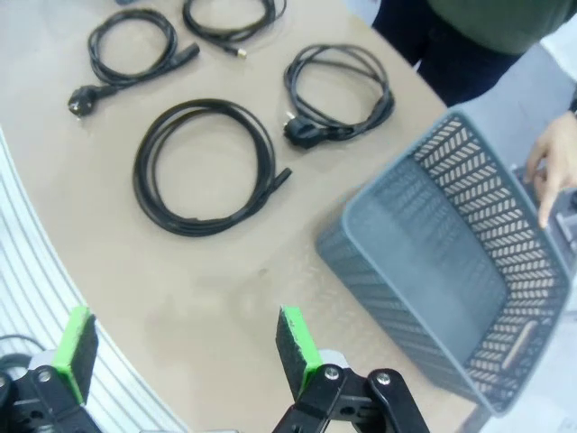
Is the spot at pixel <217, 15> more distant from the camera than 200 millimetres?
yes
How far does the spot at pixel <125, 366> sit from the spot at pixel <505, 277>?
546 millimetres
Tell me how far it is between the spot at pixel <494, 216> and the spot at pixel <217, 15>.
513 millimetres
